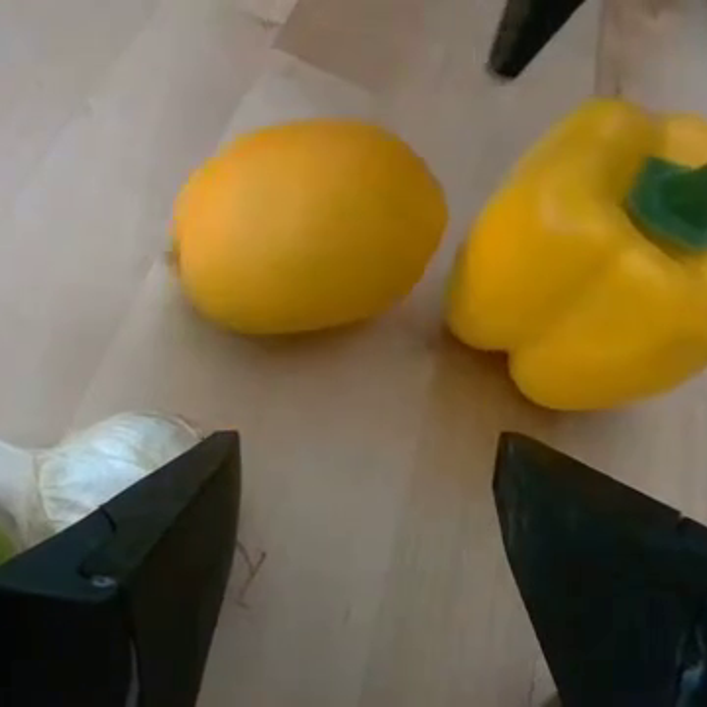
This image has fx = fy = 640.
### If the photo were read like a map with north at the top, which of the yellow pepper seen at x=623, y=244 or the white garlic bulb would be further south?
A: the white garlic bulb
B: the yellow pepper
A

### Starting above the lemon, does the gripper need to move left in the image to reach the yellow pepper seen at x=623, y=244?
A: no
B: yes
A

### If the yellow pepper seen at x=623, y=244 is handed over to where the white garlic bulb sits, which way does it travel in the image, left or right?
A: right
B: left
B

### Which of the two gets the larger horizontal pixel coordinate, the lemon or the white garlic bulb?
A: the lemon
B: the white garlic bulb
A

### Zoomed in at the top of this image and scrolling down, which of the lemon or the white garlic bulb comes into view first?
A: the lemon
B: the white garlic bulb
A

